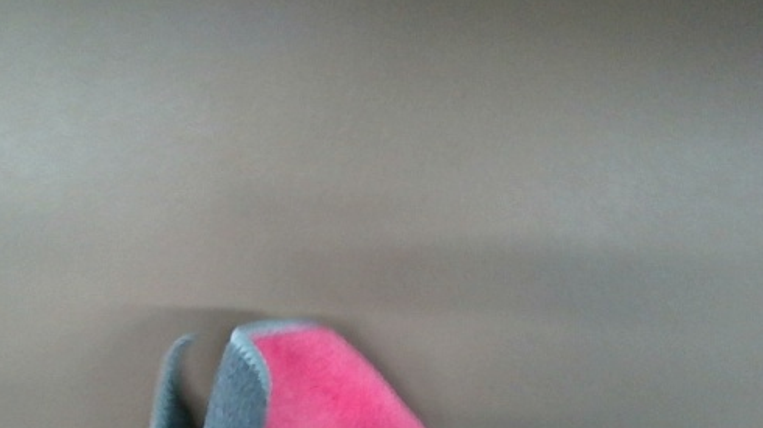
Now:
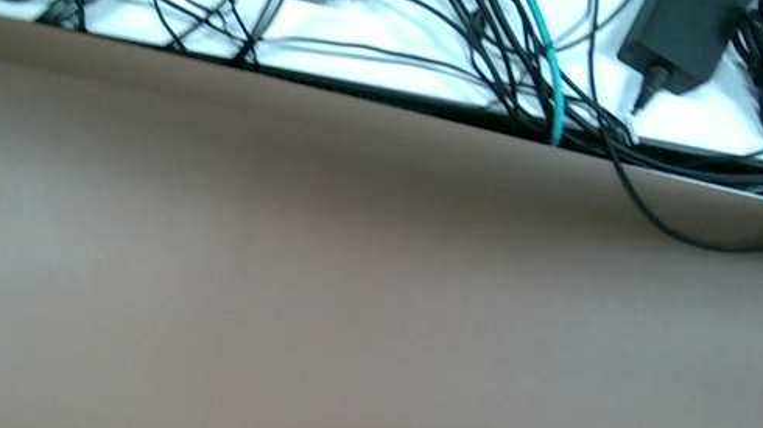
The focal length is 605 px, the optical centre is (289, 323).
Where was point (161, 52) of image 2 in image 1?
out of view
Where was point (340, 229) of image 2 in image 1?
[448, 55]
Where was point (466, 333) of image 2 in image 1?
[724, 255]
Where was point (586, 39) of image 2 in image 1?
out of view
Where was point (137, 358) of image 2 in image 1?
[69, 363]
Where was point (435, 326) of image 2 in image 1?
[657, 245]
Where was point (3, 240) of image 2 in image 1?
out of view
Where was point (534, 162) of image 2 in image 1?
out of view
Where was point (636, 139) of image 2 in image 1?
out of view
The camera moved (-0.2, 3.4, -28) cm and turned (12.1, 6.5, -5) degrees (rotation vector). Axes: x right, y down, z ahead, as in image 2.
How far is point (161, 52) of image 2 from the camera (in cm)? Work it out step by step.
In image 1: out of view, so can't triangulate
Depth ≈ 54.4 cm
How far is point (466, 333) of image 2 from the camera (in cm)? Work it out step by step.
In image 1: (724, 255)
Lens distortion: small
With the camera's turn undone = (724, 255) rotated by (-12.1, -6.5, 5) degrees = (628, 416)
Disparity in x = 628 - 466 = 162 px
Pixels from centre = 628 - 289 = 339 px
Depth = (focal length × move right - pixels from centre × move ahead) / disparity = (605 × (-0.2) - 339 × (-28)) / 162 = (-121 - (-9492)) / 162 = 9371 / 162 = 57.8 cm
